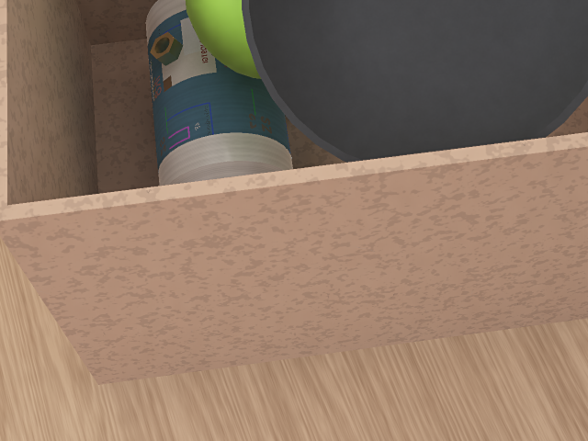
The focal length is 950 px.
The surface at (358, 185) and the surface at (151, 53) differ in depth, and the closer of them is the surface at (358, 185).
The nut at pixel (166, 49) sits 44.5 centimetres from the camera.
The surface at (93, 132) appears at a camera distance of 49.5 centimetres.
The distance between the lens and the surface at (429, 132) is 37.1 centimetres.
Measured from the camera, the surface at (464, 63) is 37.4 centimetres away.
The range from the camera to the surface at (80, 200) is 29.5 centimetres.
